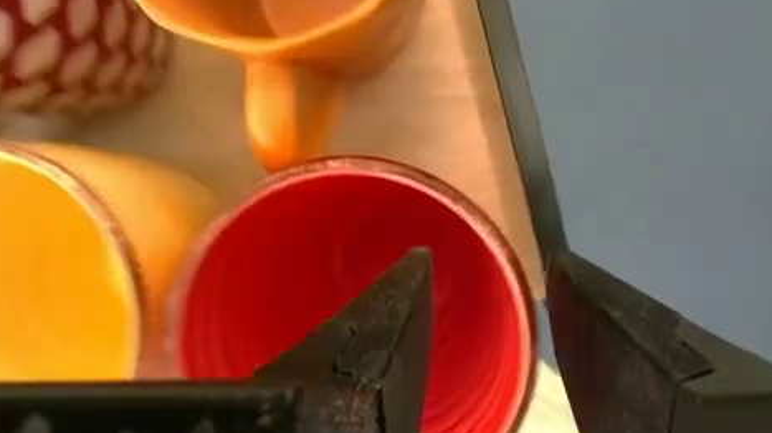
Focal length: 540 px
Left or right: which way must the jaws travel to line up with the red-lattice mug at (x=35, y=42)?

Left!

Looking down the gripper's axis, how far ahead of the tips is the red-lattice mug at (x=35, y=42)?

The red-lattice mug at (x=35, y=42): 5.0 centimetres.

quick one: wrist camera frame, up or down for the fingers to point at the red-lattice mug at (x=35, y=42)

Up, toward the red-lattice mug at (x=35, y=42).

